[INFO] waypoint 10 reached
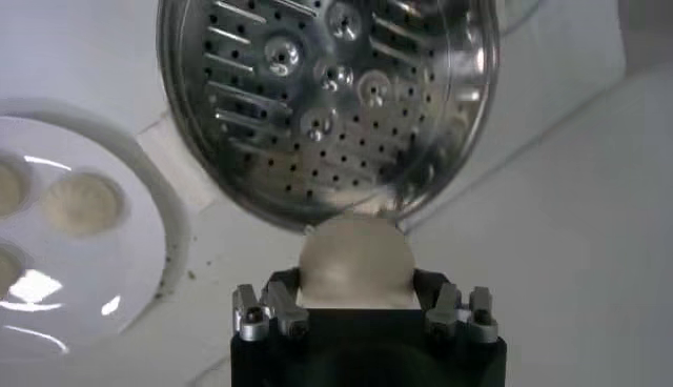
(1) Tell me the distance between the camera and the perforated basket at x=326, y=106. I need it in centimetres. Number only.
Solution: 34.6
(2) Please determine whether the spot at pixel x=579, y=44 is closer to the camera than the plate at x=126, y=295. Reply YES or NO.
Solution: NO
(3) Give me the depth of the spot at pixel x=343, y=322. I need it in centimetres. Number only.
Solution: 15.8
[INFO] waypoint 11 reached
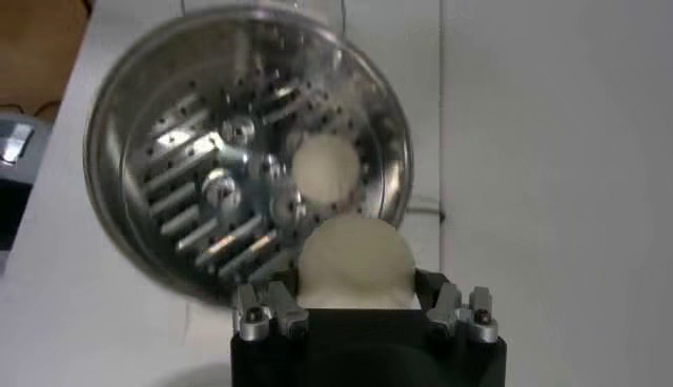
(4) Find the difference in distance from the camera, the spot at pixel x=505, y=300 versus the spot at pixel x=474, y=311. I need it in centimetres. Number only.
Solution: 41.7
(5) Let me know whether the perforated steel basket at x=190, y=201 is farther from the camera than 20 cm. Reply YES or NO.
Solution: YES
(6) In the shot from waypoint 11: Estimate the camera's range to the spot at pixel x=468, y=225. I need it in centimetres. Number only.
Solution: 59.9
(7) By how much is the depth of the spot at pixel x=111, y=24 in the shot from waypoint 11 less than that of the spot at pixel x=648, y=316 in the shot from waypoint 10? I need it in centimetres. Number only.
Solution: 33.7
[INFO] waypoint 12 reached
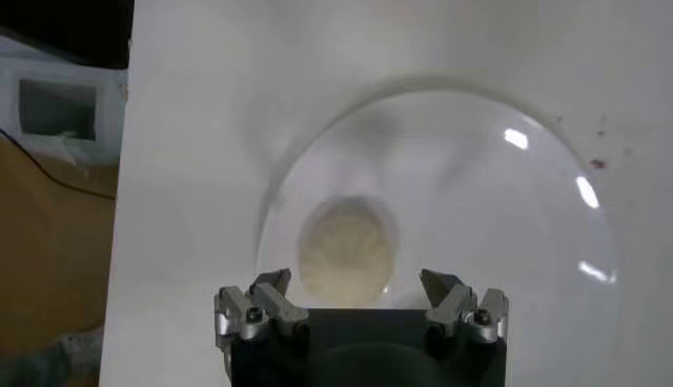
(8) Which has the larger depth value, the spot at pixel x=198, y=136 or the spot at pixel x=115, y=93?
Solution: spot at pixel x=115, y=93
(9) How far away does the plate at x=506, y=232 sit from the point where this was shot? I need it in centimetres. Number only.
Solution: 31.7
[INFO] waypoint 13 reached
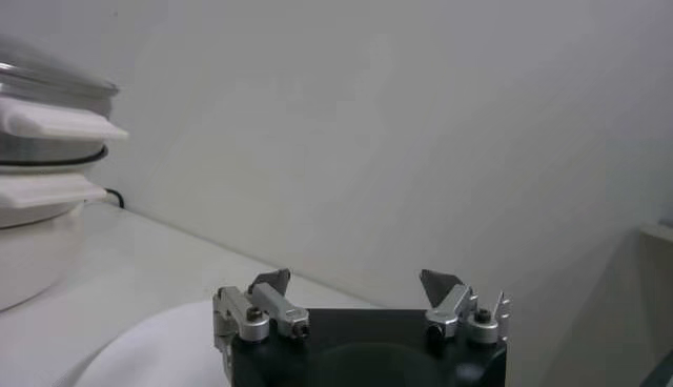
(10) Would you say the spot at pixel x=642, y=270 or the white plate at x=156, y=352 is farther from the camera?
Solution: spot at pixel x=642, y=270
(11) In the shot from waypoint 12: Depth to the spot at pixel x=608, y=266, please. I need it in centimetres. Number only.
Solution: 31.8
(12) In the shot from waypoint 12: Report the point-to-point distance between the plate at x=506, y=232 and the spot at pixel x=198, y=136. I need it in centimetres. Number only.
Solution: 29.4
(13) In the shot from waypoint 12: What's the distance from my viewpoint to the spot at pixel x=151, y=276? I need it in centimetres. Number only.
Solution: 30.4
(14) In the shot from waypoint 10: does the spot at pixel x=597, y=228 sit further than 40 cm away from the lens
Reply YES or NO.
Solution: YES
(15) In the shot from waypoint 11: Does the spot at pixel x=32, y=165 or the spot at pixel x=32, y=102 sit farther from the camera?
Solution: spot at pixel x=32, y=102
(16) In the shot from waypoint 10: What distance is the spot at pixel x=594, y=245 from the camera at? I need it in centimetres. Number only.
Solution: 74.1
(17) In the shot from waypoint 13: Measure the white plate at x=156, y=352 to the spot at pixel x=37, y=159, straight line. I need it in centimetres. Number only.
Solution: 19.6
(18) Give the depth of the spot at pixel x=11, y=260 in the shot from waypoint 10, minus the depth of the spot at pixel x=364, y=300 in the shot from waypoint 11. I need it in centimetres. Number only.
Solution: 23.2
